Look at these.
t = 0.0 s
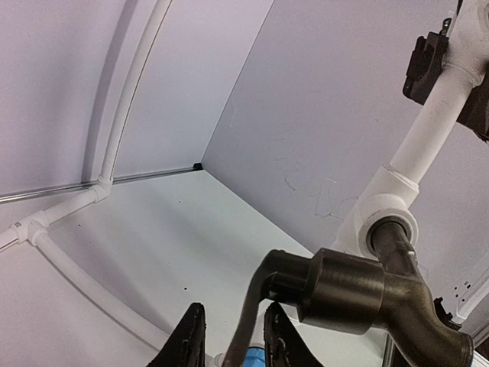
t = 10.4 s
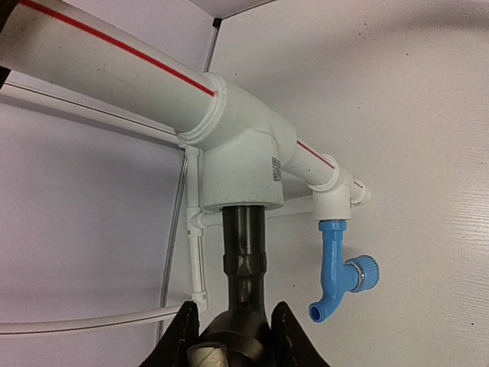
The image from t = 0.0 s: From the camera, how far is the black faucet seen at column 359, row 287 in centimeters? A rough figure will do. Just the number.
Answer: 8
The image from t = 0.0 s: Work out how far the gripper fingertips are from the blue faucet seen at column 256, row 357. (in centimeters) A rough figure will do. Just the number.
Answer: 12
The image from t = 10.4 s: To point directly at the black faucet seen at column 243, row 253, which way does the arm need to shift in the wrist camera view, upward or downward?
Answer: up
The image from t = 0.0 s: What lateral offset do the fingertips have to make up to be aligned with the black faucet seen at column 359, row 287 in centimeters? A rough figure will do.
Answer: right: 4
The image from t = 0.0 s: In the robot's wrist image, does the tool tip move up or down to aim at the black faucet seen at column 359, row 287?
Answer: up
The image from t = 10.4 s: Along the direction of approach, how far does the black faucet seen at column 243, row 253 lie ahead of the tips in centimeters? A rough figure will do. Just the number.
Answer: 2
